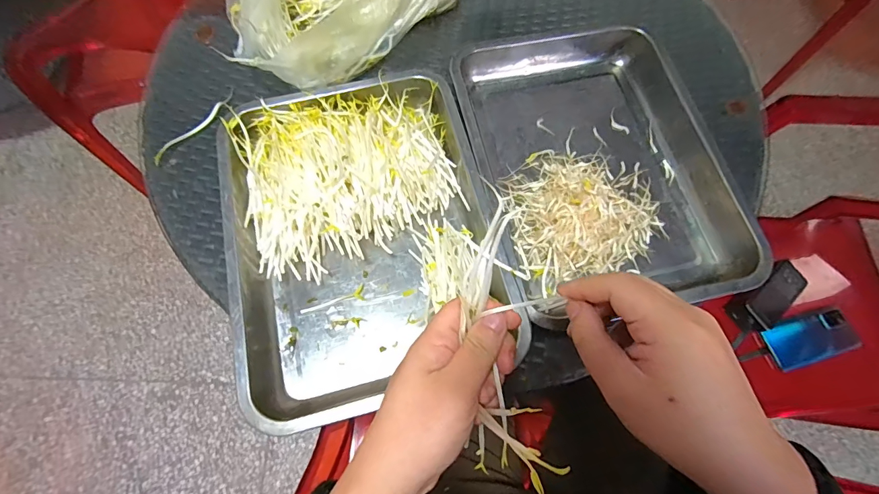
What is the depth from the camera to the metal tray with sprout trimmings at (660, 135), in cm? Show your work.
Edge pixels: (552, 36), (694, 302)
Actual size parallel to the image plane: about 34.1 cm
Size in pixels = sqrt((694 - 552)^2 + (302 - 36)^2) = 302 px
Focal length: about 410 px
Depth = focal length * actual size / size in pixels = 410 * 34.1 / 302 = 46.3 cm
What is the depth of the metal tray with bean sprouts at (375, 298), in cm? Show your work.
Edge pixels: (350, 82), (350, 417)
Actual size parallel to the image plane: about 34.6 cm
Size in pixels = 417 - 82 = 335 px
Depth = focal length * actual size / size in pixels = 410 * 34.6 / 335 = 42.3 cm
